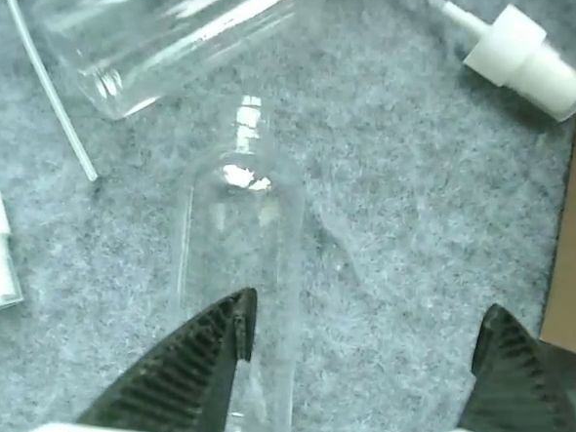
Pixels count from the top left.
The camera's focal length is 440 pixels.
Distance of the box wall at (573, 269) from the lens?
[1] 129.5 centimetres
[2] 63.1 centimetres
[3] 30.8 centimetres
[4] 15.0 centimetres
4
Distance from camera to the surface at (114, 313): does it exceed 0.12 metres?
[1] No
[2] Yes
2
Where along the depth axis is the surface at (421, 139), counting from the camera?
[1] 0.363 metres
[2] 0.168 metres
2
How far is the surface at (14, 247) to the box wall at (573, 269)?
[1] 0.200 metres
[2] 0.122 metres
1
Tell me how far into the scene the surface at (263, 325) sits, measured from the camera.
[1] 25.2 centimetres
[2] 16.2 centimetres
2
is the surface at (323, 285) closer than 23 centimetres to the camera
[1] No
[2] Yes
2
